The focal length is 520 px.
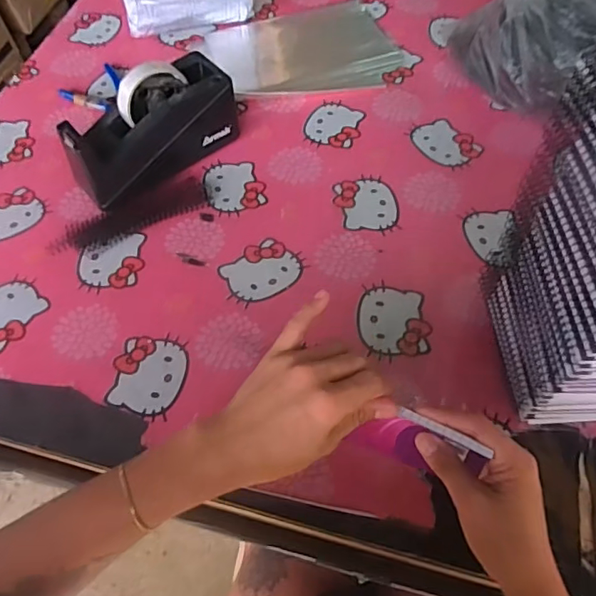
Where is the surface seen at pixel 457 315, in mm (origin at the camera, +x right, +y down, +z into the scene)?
(166, 18, 548)

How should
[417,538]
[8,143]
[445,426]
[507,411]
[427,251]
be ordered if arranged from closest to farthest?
[445,426]
[417,538]
[507,411]
[427,251]
[8,143]

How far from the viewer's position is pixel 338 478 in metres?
0.46

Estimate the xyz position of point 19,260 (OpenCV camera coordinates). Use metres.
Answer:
(-0.315, -0.042, 0.594)

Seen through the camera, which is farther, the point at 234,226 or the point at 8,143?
the point at 8,143

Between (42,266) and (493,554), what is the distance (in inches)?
20.48

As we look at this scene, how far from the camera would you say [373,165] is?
0.66 m

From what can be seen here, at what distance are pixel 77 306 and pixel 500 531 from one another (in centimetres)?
45.1

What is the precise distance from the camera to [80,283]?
575 millimetres

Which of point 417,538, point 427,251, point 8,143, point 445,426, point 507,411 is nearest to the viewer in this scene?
point 445,426

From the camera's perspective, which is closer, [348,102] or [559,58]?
[559,58]

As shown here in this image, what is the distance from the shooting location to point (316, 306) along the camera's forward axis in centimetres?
39.7

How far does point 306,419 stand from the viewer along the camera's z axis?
13.43 inches

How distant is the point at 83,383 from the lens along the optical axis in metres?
0.52

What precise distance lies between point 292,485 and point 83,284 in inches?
12.35

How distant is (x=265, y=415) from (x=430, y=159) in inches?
17.81

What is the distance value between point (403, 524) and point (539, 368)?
174 millimetres

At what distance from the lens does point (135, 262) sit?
0.59m

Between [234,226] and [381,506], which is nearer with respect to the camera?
[381,506]

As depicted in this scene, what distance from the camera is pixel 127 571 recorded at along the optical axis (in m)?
1.22

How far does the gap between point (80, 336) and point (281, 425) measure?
295mm

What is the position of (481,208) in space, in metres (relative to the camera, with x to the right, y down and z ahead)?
(0.218, -0.106, 0.623)

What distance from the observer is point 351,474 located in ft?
1.52
